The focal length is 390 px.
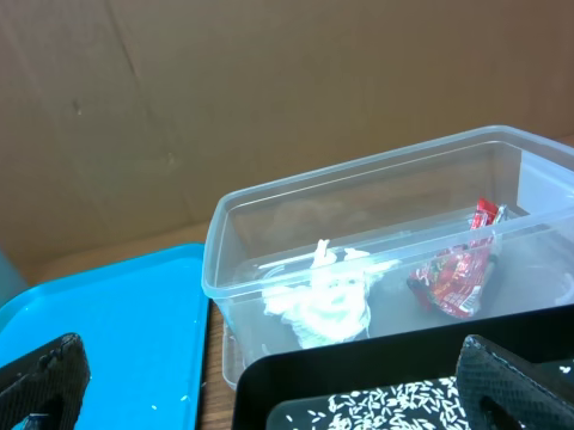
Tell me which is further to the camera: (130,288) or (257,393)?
(130,288)

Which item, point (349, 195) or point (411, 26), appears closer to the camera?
point (349, 195)

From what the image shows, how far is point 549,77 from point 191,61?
0.510 metres

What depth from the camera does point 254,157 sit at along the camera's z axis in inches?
23.74

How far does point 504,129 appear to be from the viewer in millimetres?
402

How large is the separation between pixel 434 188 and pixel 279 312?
9.74 inches

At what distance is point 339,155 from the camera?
609 mm

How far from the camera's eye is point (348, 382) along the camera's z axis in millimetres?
290

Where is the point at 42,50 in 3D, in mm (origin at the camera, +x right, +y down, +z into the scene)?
(-338, -227, 516)

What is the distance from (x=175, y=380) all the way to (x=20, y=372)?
11.81 inches

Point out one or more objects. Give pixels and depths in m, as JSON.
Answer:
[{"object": "plain brown cardboard-like panel", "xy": [249, 97], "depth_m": 0.561}]

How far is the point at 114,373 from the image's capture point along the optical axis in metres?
0.367

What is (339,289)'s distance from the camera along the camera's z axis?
28.7 centimetres

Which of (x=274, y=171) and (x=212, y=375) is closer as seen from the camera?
(x=212, y=375)

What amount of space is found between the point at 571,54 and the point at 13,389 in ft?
2.324

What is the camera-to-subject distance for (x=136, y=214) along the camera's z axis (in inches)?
25.14

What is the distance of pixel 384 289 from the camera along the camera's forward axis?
0.294 metres

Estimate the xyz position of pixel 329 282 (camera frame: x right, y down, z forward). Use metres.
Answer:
(0.030, 0.048, 0.277)
